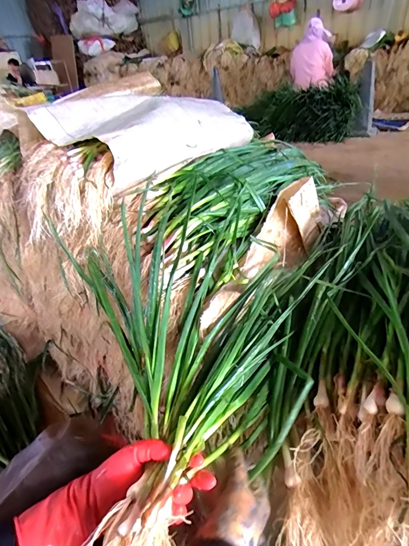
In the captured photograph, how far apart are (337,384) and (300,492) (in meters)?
0.141

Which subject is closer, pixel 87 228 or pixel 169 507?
pixel 169 507

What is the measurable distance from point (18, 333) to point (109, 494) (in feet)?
2.929

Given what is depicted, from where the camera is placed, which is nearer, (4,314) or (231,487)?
(231,487)

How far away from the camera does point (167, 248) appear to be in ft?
1.792

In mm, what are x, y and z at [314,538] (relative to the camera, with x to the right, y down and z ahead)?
(127, 306, 368)

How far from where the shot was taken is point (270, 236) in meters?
0.637

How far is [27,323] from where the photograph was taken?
1053 mm

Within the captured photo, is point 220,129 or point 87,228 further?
point 220,129

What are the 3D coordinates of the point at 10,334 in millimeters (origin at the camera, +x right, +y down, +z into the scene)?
(-658, 207, 1080)

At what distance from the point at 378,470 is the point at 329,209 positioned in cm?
70.0

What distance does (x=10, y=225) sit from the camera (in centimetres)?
76.1

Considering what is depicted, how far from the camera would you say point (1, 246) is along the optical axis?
0.795 meters

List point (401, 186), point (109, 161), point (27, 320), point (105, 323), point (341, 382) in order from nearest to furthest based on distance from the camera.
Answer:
1. point (341, 382)
2. point (109, 161)
3. point (105, 323)
4. point (27, 320)
5. point (401, 186)

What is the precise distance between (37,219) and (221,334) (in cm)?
42.7

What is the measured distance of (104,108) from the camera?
2.441 feet

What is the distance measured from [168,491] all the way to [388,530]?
22.3 cm

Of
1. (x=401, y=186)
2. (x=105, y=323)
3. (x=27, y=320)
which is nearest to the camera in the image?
(x=105, y=323)

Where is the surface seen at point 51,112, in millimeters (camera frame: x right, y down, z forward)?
(-315, -330, 655)

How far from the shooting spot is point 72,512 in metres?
0.341

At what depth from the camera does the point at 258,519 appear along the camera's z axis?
0.343 meters

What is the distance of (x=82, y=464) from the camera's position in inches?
15.53

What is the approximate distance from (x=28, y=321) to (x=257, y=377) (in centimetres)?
87.6
